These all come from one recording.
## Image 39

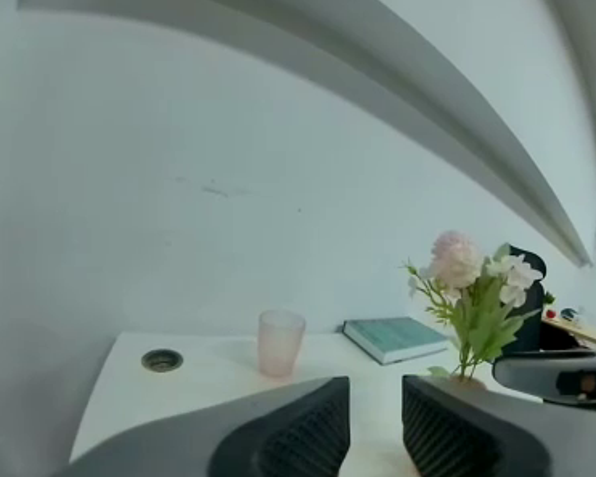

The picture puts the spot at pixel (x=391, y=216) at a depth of 63 cm.
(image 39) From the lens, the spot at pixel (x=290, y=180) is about 53 cm away.
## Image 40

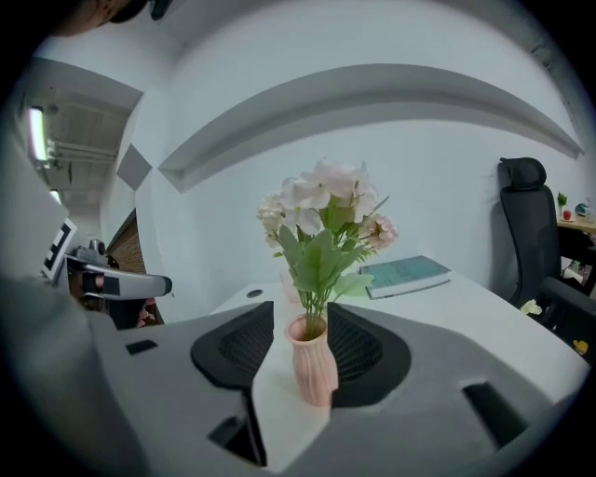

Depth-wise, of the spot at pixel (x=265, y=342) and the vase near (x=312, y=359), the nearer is the spot at pixel (x=265, y=342).
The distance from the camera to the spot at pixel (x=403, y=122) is 40 cm.
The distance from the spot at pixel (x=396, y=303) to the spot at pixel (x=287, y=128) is 73 cm.
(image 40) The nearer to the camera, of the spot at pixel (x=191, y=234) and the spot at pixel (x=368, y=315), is the spot at pixel (x=368, y=315).
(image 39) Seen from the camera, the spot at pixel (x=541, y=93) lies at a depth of 65 cm.
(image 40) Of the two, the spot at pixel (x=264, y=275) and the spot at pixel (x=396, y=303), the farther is the spot at pixel (x=264, y=275).
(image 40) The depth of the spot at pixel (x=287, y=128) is 52 cm.
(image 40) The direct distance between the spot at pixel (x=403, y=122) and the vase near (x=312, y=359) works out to 76 cm.
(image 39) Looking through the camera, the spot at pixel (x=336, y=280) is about 59 cm away.
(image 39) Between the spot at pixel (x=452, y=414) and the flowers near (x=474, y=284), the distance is 19 cm.
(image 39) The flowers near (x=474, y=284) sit 20 cm from the camera.
